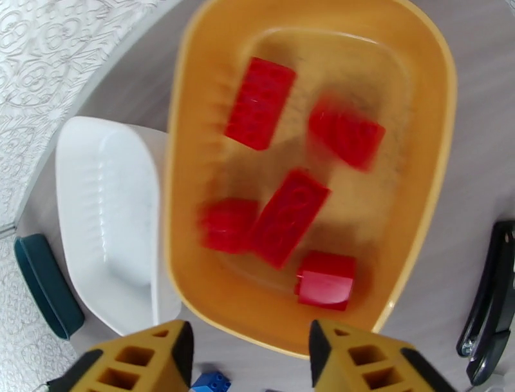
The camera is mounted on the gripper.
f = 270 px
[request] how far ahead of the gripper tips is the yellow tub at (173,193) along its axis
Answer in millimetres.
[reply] About 104 millimetres.
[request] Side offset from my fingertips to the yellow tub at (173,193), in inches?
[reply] 2.3 inches to the left.
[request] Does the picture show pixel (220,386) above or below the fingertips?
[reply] Below.
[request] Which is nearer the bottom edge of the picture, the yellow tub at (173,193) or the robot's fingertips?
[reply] The robot's fingertips.
